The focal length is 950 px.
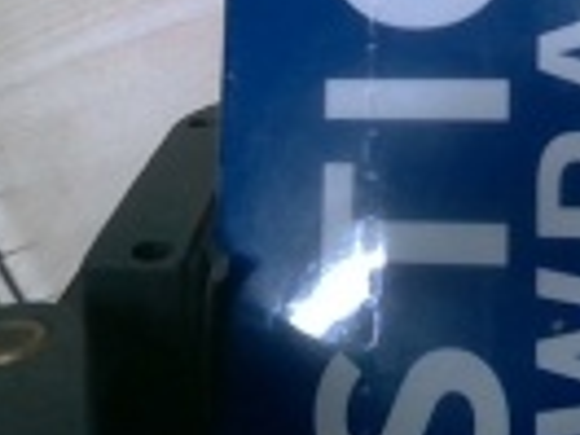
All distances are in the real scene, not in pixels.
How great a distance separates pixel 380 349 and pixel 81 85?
0.16m

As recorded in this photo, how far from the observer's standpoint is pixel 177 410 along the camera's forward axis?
7.6 centimetres

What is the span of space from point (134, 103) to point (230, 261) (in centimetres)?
14.8

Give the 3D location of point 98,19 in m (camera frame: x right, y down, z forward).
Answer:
(-0.043, -0.045, 0.219)

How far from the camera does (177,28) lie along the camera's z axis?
21.9 cm

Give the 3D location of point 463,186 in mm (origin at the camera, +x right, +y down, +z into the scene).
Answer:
(14, -2, 74)

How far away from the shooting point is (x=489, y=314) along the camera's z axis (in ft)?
0.24

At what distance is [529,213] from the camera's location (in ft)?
0.24

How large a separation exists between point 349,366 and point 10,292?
0.16 meters

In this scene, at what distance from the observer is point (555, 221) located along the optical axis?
7.3 centimetres

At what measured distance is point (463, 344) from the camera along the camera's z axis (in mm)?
74

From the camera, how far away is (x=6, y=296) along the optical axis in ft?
0.74

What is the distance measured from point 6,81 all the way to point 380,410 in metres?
0.17

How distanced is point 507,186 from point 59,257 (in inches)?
6.50

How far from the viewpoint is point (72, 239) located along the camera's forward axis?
8.78 inches

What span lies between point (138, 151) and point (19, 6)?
0.138ft

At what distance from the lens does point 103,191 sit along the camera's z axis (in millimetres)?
222

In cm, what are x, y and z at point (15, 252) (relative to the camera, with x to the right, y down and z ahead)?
(-6.0, 0.7, 22.3)
